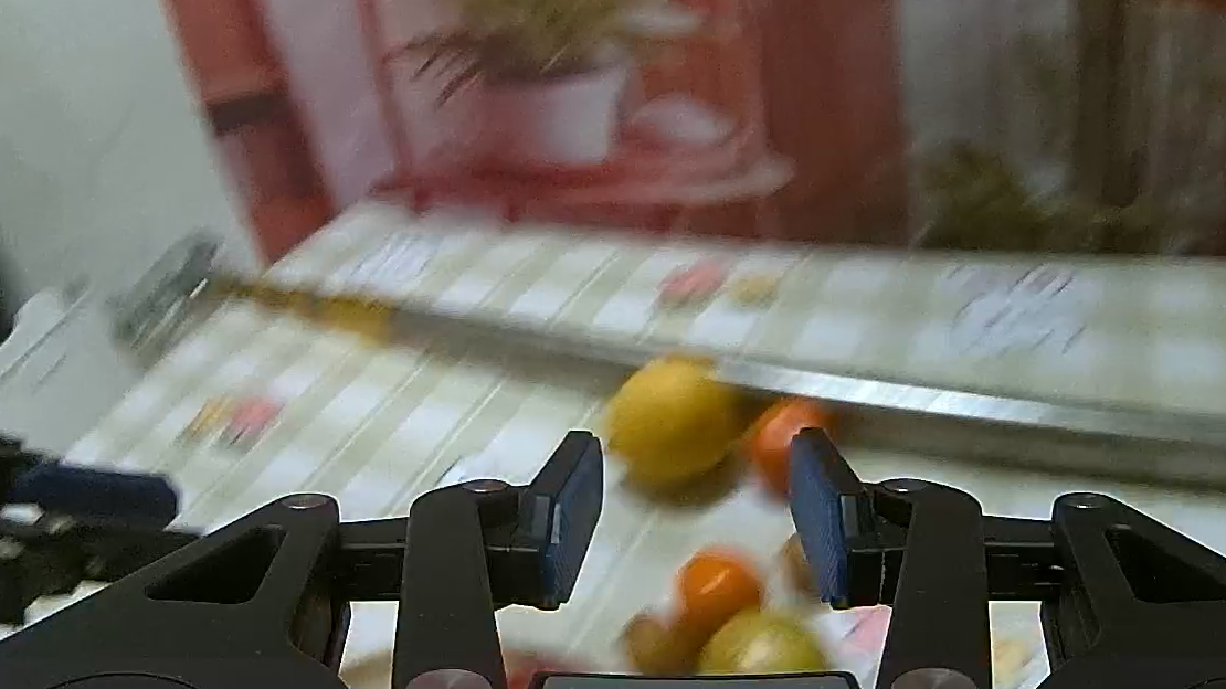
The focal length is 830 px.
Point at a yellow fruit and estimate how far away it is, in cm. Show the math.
Position in the image: (673, 417)
Opposite edges: (627, 468), (716, 379)
Apparent size = √((716 − 627)² + (468 − 379)²) = 126 px
Actual size ≈ 5.9 cm
Depth = focal length × actual size ÷ apparent size = 830 × 5.9 ÷ 126 = 38.9 cm
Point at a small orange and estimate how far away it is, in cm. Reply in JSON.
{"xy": [716, 586], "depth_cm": 29.6}
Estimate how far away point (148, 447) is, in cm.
47.5
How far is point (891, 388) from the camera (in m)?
0.38
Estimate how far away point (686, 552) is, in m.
0.35
